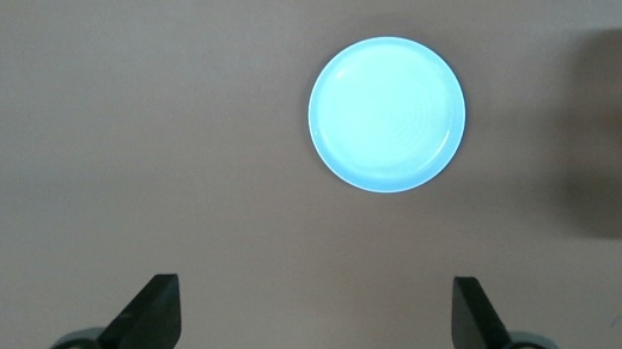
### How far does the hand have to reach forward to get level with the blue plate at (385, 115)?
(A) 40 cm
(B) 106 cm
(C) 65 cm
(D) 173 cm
(A) 40 cm

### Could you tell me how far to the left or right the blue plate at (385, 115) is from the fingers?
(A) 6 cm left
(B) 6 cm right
(B) 6 cm right

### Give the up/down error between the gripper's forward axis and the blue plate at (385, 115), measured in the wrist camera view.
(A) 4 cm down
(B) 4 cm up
(B) 4 cm up

